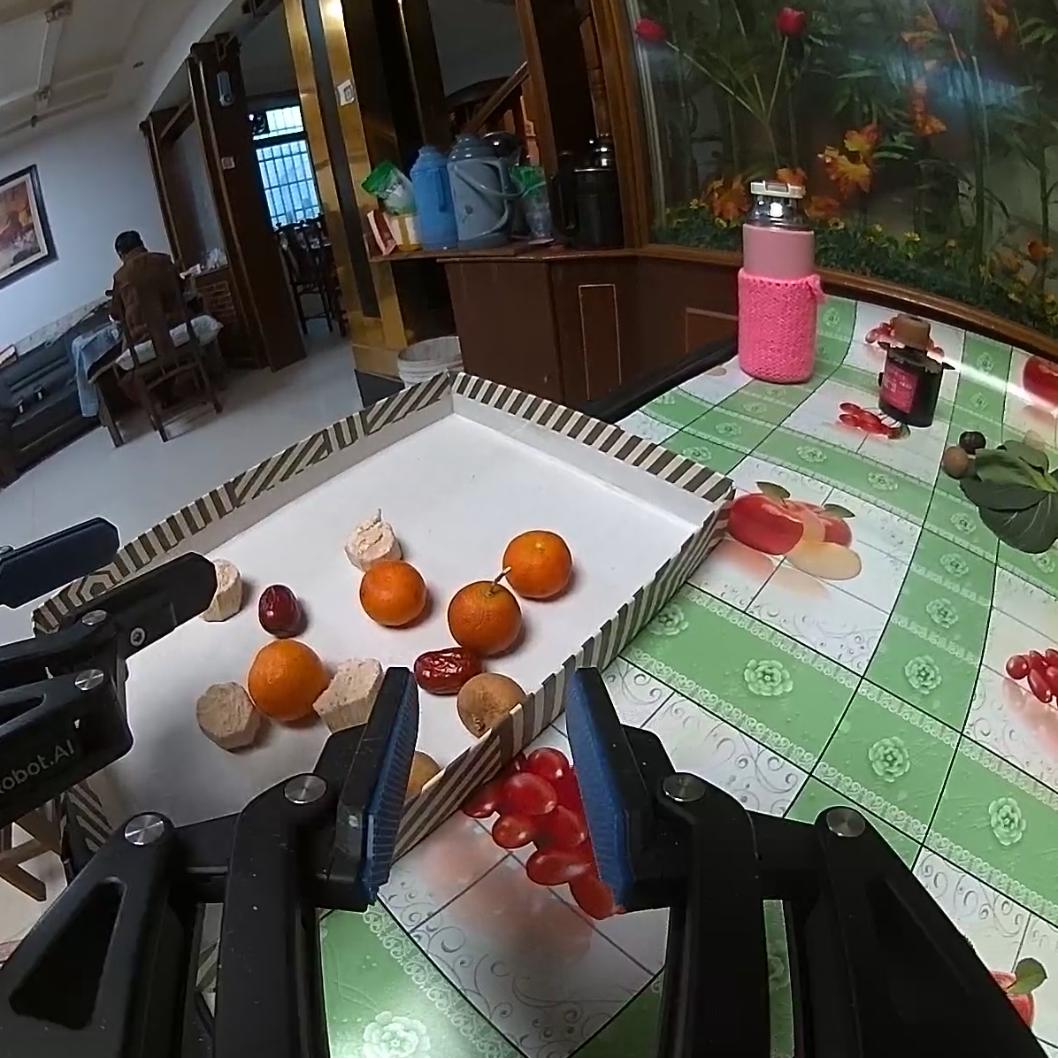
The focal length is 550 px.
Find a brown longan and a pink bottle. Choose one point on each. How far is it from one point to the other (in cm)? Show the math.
Brown longan: at (483, 701), depth ≈ 19.4 cm
Pink bottle: at (777, 308), depth ≈ 39.6 cm
Gap across the image ≈ 37.1 cm
Depth gap = 39.6 - 19.4 = 20.2 cm
Straight-line distance = √(gap across the image² + depth gap²) = √(37.1² + 20.2²) = 42.2 cm
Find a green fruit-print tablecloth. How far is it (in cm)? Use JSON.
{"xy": [877, 626], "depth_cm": 21.4}
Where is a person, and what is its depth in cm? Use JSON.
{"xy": [147, 290], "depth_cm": 241.6}
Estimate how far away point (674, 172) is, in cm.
112.8
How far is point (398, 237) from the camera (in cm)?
171.1
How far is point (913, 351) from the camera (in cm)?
34.9
